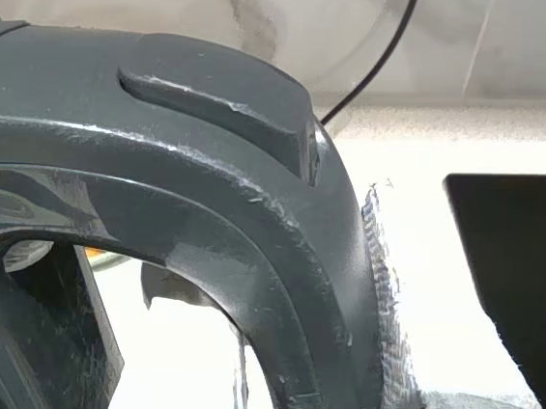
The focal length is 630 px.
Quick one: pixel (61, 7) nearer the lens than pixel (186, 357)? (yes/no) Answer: no
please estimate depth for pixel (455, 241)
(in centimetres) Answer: 57.8 cm
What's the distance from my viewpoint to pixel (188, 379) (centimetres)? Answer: 7.8 cm
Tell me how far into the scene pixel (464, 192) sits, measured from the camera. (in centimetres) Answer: 62.5 cm
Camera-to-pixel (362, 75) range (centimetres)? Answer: 63.1 cm
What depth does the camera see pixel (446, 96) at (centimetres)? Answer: 65.4 cm
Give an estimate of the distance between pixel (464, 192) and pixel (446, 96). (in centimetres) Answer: 10.2 cm
